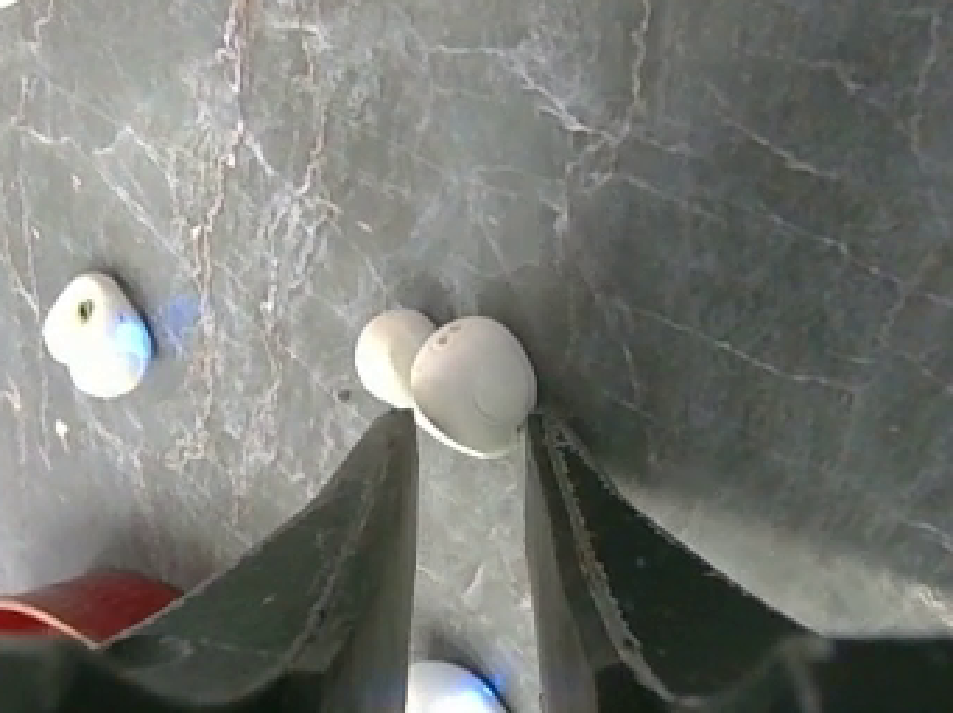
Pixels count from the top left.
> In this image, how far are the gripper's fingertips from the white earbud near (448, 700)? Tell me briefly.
Distance from the claw tips to the white earbud near (448, 700) is estimated at 6.3 cm.
